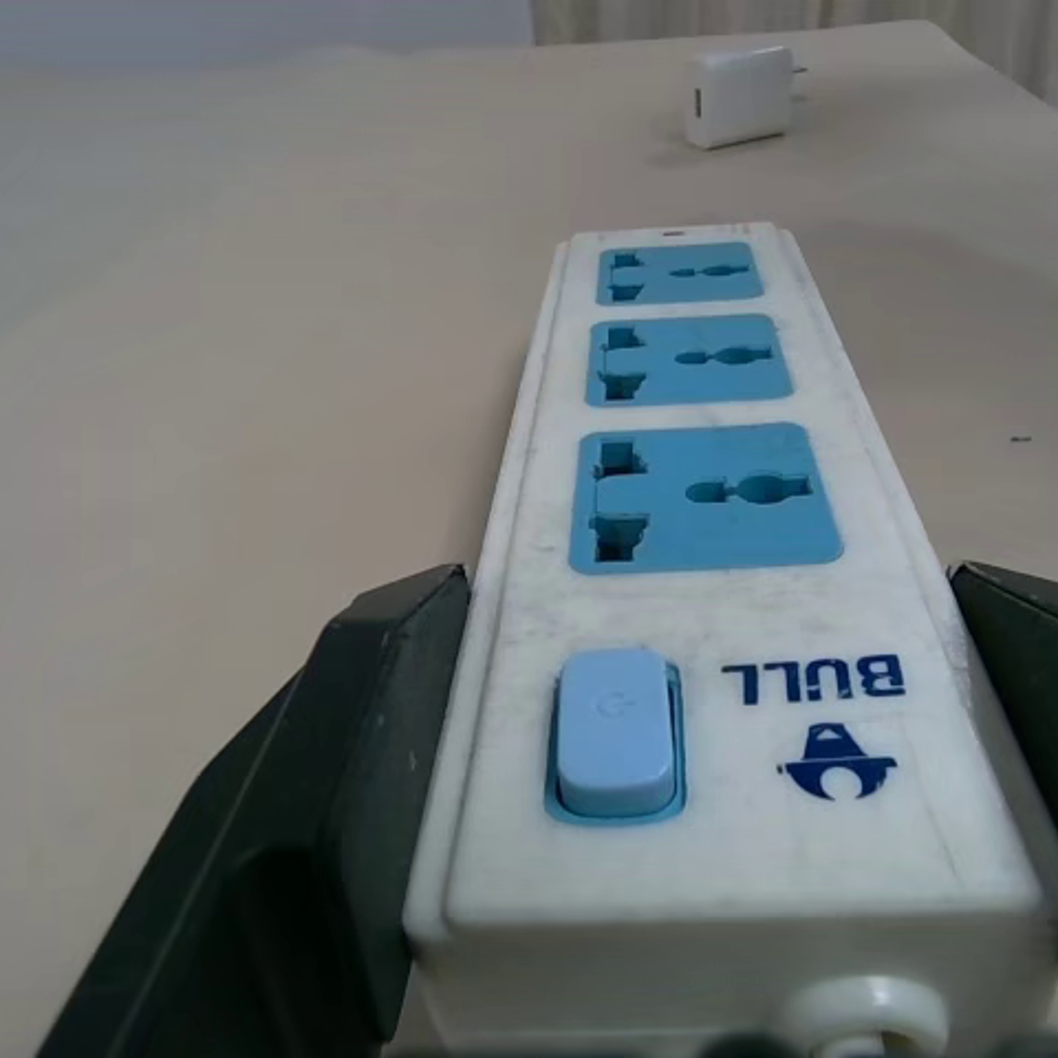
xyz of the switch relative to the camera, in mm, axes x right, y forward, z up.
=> -1, 77, -20
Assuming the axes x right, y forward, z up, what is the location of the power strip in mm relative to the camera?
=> 10, 76, -24
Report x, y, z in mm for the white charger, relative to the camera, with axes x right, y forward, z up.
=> 48, 365, 187
